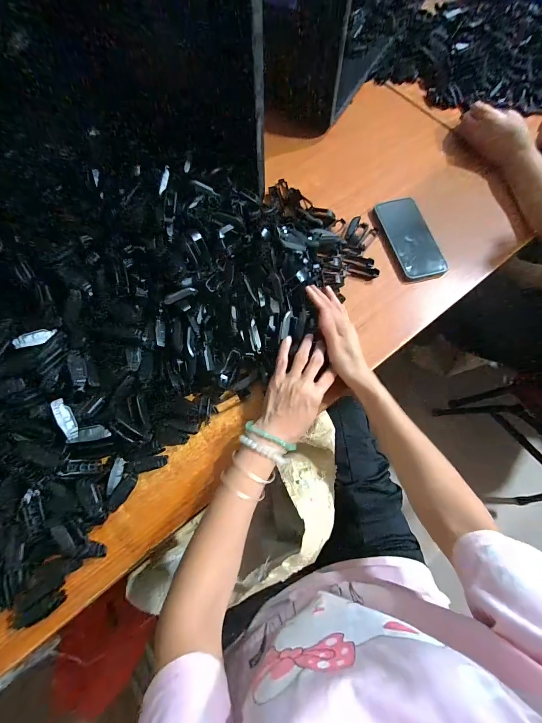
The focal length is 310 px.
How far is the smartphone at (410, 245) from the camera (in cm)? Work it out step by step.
Edges: (390, 200), (429, 279)
Real size across the view ~ 15.1 cm
Size in the image = sqrt((429 - 390)**2 + (279 - 200)**2) = 88 px
Distance = focal length * real size / size in the image = 310 * 15.1 / 88 = 53.2 cm
